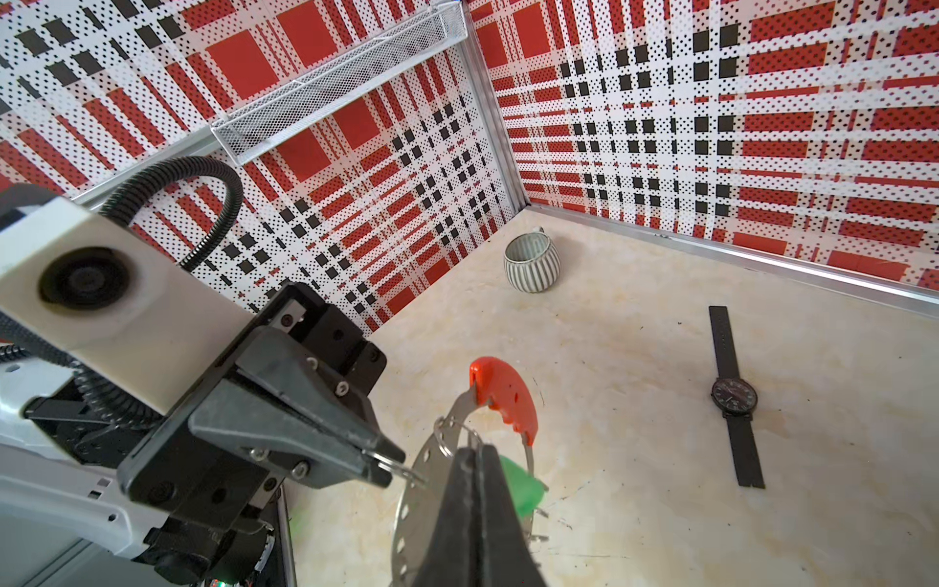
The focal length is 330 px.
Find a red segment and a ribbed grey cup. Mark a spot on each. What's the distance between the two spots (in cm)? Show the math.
Red segment: pixel (301, 21), depth ≈ 54.3 cm
Ribbed grey cup: pixel (533, 263), depth ≈ 56.1 cm
Gap in the image plane ≈ 53.9 cm
Depth gap = 56.1 - 54.3 = 1.8 cm
Total distance = √(gap in the image plane² + depth gap²) = √(53.9² + 1.8²) = 53.9 cm
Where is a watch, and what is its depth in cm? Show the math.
Location: (731, 392)
Opposite edges: (710, 318), (762, 487)
Apparent span = √((762 - 710)² + (487 - 318)²) = 177 px
Actual span ≈ 19.3 cm
Depth = focal length · actual span / apparent span = 330 · 19.3 / 177 = 36.0 cm
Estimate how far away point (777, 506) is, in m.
0.295
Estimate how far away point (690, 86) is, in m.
0.459
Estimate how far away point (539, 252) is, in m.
0.621
